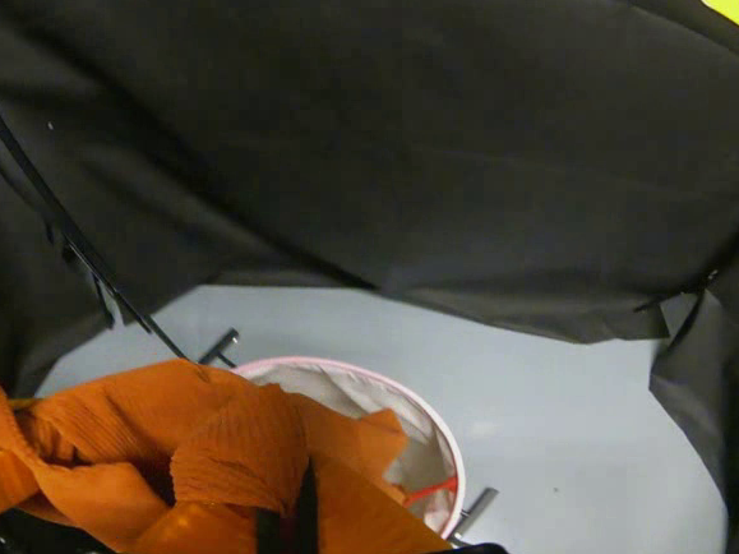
Which of the point at (335, 351) and the point at (268, 193) is the camera farther from?
A) the point at (268, 193)
B) the point at (335, 351)
B
Which of the point at (27, 50) and the point at (267, 289) is the camera farther from?
A) the point at (267, 289)
B) the point at (27, 50)
A
Which of the point at (387, 165) and the point at (386, 322) is the camera farther from?
A) the point at (386, 322)
B) the point at (387, 165)
A
Would you say the point at (405, 354) sits under 50 centimetres away from the camera?
A) Yes
B) No
B
The point at (386, 322) from the point at (387, 165), distance?
A) 96.5 centimetres
B) 157.3 centimetres
C) 59.2 centimetres
D) 36.4 centimetres
C
how far between the point at (335, 351) and the point at (27, 50)
A) 111.0 centimetres
B) 213.2 centimetres
A
